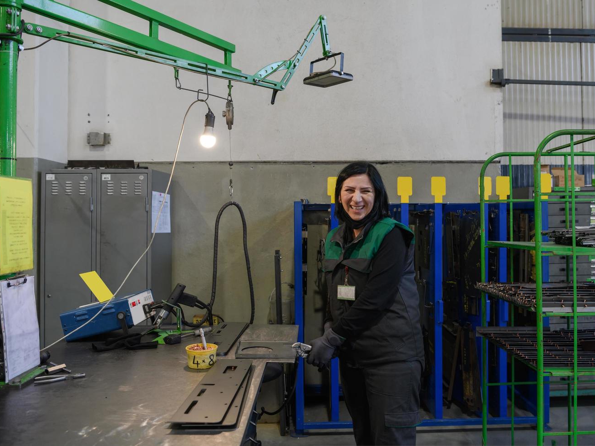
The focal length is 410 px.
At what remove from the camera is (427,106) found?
3.57 metres

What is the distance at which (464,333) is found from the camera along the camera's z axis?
3.03 metres

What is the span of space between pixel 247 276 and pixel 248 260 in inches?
8.2

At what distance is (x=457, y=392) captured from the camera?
315 cm

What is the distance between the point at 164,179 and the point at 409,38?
2.45 meters

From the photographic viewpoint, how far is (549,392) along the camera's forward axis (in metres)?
2.99

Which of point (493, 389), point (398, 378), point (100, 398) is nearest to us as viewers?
point (100, 398)

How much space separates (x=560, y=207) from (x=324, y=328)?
7.61 feet

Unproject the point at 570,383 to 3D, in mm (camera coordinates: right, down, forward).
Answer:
(1426, 839, 2091)

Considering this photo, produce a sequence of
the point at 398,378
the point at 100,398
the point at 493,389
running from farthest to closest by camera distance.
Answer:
the point at 493,389, the point at 398,378, the point at 100,398

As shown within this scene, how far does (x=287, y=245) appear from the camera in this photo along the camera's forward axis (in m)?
3.54

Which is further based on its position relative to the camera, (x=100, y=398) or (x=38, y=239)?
(x=38, y=239)

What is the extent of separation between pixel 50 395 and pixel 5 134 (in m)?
0.94

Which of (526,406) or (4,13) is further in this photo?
(526,406)

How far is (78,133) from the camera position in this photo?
356cm

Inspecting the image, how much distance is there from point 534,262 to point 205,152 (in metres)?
2.75

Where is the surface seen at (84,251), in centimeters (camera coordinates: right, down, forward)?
(-160, 21, 310)

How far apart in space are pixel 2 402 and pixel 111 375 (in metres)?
0.34

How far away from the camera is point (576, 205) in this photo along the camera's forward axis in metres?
3.12

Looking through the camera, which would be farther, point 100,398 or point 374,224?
point 374,224

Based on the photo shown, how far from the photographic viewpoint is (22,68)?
3132 millimetres

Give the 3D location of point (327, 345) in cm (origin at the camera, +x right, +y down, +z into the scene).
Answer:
(13, 53, 177)

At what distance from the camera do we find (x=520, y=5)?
4.19m
